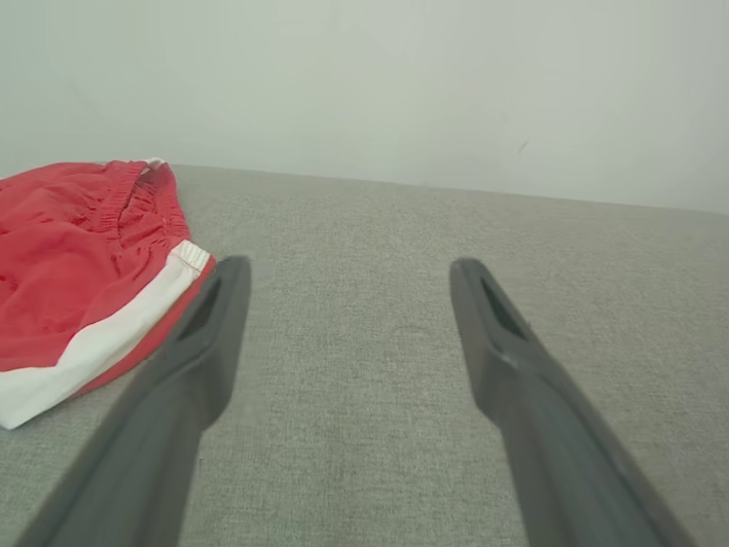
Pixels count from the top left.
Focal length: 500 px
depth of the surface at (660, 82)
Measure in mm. 641
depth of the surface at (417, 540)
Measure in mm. 202
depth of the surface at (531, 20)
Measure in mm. 594
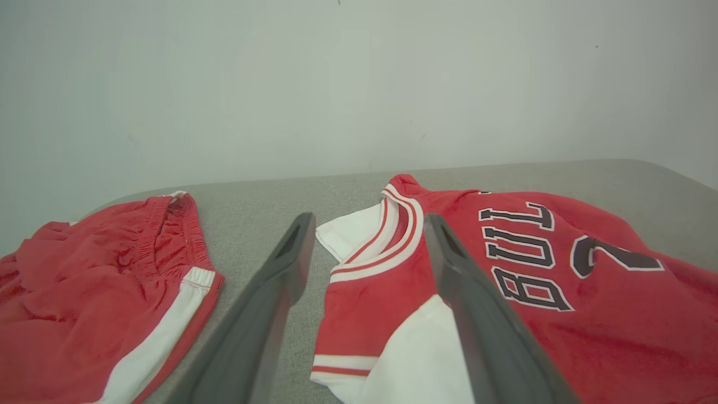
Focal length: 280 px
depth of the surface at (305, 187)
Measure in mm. 395
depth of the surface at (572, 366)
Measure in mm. 185
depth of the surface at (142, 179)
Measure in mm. 541
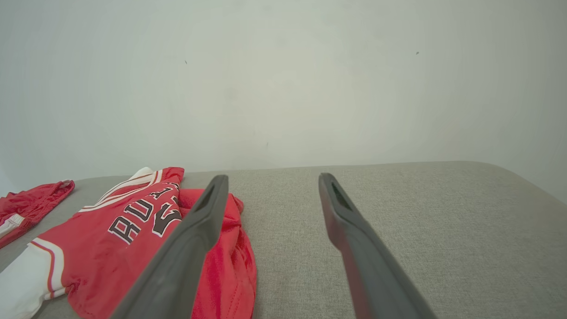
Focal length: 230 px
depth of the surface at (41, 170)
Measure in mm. 821
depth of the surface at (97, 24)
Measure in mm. 612
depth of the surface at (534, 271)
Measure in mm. 199
